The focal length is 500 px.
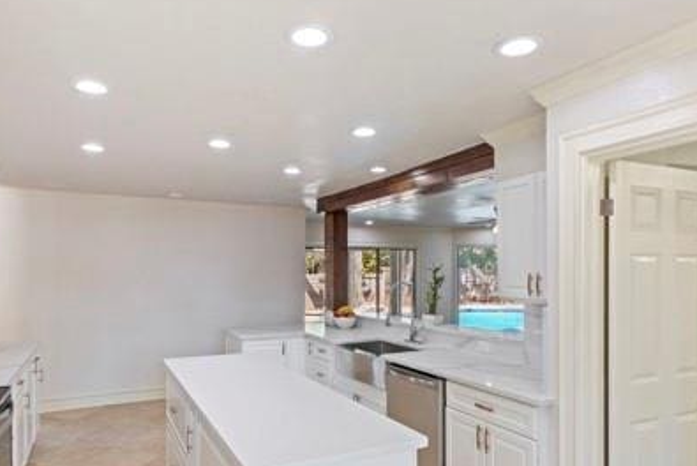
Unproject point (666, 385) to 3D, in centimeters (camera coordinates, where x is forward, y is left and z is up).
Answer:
(245, -154, -75)

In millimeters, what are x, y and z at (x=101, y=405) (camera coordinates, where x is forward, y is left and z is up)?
(5328, 2772, -1931)

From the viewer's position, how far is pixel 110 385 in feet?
17.8

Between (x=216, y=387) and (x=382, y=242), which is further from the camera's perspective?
(x=382, y=242)

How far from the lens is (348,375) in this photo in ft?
15.0

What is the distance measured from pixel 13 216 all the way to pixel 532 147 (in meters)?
5.06

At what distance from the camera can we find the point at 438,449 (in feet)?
9.92

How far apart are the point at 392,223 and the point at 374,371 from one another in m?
5.25

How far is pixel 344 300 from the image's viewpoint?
578 cm

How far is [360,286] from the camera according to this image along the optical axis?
31.9 ft

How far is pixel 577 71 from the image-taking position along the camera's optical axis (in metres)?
2.28

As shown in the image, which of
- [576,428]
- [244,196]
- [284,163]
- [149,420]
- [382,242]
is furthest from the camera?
[382,242]

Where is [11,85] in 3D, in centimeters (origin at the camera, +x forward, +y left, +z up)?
(235, 160, 69)

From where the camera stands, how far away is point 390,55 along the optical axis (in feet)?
6.93

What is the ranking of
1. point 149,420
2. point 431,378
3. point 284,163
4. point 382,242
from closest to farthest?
point 431,378 < point 284,163 < point 149,420 < point 382,242

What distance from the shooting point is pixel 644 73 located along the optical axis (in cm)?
211

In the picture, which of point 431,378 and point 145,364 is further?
point 145,364

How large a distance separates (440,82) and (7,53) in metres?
1.85

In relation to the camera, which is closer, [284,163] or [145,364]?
[284,163]

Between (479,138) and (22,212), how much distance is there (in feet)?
15.4

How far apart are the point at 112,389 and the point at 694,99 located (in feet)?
18.9

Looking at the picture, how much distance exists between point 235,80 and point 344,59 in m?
0.55

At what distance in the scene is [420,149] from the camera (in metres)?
3.64
